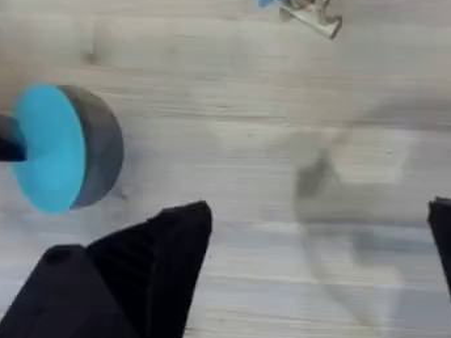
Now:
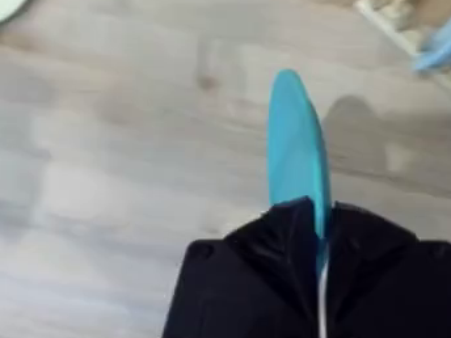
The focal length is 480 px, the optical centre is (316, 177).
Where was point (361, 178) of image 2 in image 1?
[248, 123]
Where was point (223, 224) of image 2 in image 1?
[130, 188]
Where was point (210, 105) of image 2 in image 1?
[97, 79]
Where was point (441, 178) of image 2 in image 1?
[320, 110]
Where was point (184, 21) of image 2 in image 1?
[58, 4]
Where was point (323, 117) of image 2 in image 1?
[202, 71]
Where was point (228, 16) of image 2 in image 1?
out of view
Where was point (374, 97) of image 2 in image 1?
[246, 45]
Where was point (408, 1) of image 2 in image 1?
out of view
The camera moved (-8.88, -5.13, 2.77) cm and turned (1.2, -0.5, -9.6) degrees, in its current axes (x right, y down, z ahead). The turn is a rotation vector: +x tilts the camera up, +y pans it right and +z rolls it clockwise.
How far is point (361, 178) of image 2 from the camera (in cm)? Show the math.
Match in image 1: (248, 123)
Lens distortion: small
Without the rotation = (248, 123) rotated by (-1.2, 0.5, 9.6) degrees = (261, 123)
Parallax in x = 261 − 361 = -100 px
Pixels from centre = 261 − 316 = -55 px
Depth = (focal length × move right − pixels from centre × move ahead) ÷ parallax = (480 × (-8.88) − (-55) × 2.77) ÷ (-100) = (-4262.4 − (-152.35)) ÷ (-100) = -4110.05 ÷ (-100) = 41.1 cm
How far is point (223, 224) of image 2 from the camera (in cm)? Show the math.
Match in image 1: (130, 188)
Lens distortion: small
Without the rotation = (130, 188) rotated by (-1.2, 0.5, 9.6) degrees = (135, 167)
Parallax in x = 135 − 223 = -88 px
Pixels from centre = 135 − 316 = -181 px
Depth = (focal length × move right − pixels from centre × move ahead) ÷ parallax = (480 × (-8.88) − (-181) × 2.77) ÷ (-88) = (-4262.4 − (-501.37)) ÷ (-88) = -3761.03 ÷ (-88) = 42.7 cm
